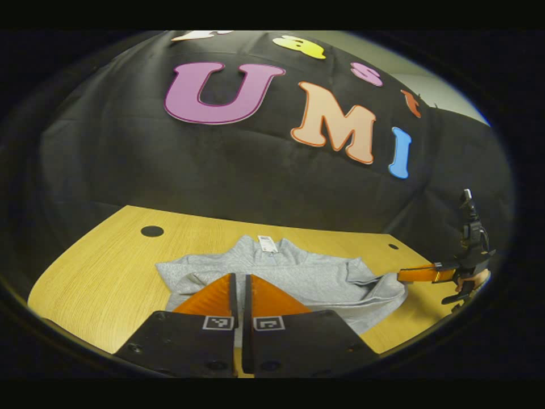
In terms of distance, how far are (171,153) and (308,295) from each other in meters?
0.46

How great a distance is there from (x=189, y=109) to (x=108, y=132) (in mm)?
242

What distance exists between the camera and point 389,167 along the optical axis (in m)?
0.60

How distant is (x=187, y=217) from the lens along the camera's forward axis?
45.5 cm

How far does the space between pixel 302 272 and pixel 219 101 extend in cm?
47.4

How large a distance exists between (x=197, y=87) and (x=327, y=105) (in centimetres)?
35.7

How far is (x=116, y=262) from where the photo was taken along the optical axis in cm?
20.2

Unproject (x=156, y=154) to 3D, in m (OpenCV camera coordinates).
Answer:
(-0.288, -0.148, 0.378)

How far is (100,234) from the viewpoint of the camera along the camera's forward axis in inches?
9.43

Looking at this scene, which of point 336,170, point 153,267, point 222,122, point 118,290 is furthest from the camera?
point 336,170

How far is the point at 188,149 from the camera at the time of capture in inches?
15.78

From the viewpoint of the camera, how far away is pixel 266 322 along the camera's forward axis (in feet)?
0.21

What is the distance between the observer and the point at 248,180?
0.49m

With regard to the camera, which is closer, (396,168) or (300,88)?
(300,88)

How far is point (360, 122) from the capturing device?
1.592 feet

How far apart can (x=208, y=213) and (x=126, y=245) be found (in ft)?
0.86

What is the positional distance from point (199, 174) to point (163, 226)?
0.18 meters

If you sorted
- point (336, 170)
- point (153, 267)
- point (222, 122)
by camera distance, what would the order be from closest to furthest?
point (153, 267) < point (222, 122) < point (336, 170)

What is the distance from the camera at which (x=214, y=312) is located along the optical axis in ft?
0.25

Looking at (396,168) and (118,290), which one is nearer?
(118,290)

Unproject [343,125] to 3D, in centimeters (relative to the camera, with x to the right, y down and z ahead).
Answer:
(22.6, -26.9, 47.9)

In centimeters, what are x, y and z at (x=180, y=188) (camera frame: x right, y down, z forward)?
(-24.3, -4.9, 43.8)

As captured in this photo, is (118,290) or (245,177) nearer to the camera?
(118,290)
